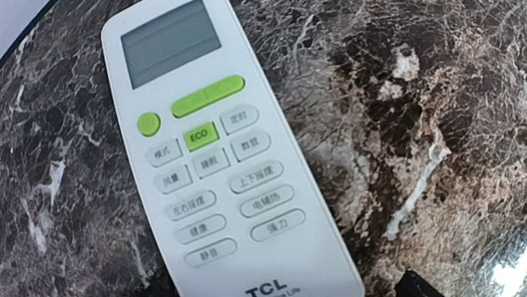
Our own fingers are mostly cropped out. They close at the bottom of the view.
which direction should the robot hand go, and how much, to face the white remote control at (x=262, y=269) straight on
Roughly is fine. -> 8 millimetres to the left, 10 millimetres up
Depth to the white remote control, please. Roughly is fine. -> about 90 millimetres
